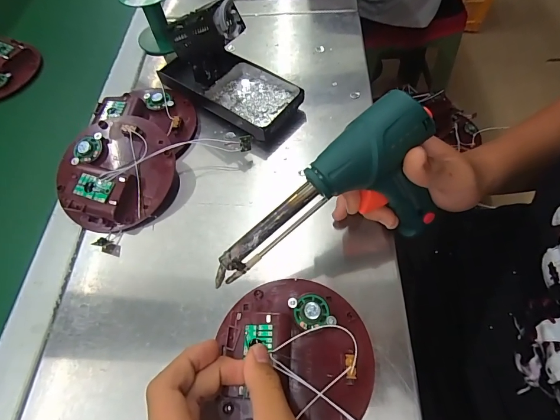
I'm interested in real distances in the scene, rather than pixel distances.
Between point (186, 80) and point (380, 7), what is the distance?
24.74 inches

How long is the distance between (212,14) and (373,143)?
0.657ft

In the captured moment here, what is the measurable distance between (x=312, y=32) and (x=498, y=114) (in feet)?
4.674

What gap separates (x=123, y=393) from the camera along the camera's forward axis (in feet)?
0.838

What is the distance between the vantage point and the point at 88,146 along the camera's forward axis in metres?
0.336

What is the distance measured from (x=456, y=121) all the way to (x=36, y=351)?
0.833m

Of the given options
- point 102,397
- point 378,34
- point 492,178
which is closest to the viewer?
point 102,397

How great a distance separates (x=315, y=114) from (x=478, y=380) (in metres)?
0.337

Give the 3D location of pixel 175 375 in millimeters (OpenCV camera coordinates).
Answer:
(-62, 97, 197)

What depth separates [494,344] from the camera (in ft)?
1.041

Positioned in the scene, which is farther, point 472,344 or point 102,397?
point 472,344

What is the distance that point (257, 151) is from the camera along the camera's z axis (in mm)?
379

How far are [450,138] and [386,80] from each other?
2.579 ft

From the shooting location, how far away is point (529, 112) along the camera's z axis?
1.463 meters

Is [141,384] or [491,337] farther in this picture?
[491,337]

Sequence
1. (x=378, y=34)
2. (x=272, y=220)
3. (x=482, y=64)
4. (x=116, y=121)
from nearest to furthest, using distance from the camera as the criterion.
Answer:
(x=272, y=220)
(x=116, y=121)
(x=378, y=34)
(x=482, y=64)

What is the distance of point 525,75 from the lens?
1.488 m

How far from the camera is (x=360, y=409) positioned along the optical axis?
237mm

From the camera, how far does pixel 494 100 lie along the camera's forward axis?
1.475 metres

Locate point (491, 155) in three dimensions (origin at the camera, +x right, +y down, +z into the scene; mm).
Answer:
(199, -51, 303)

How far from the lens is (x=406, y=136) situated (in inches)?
8.31

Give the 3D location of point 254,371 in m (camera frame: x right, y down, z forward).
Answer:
(-0.016, 0.105, 0.216)

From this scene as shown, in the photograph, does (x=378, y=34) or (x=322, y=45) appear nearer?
(x=322, y=45)
